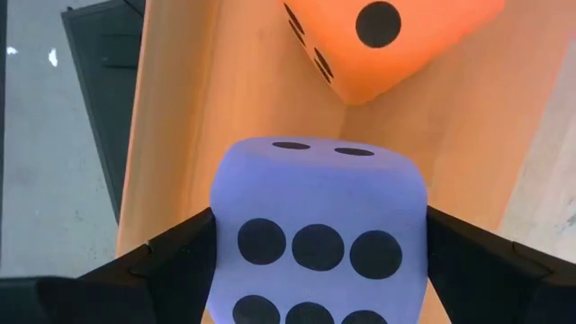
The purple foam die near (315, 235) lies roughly 2.1 cm from the fingertips.
